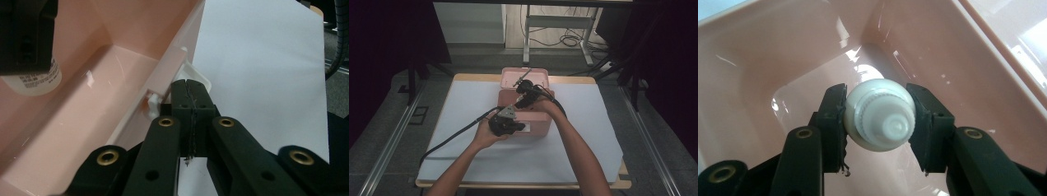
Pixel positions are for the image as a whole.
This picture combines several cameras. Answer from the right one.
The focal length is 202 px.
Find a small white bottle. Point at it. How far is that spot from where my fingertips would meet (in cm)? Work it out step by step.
Where the fingertips would meet: pixel (874, 100), depth ~ 11.2 cm
Small white bottle: pixel (878, 116), depth ~ 7.5 cm
Ahead = object depth - fingertip depth = 7.5 - 11.2 = -3.7 cm
Right of the fingertips ~ -0.1 cm
Down from the fingertips ~ 0.4 cm
Straight-line distance = sqrt(ahead**2 + right**2 + down**2) = sqrt((-3.7)**2 + (-0.1)**2 + 0.4**2) = 3.7 cm
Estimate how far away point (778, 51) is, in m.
0.163
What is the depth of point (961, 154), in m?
0.063
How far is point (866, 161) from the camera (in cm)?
21.2
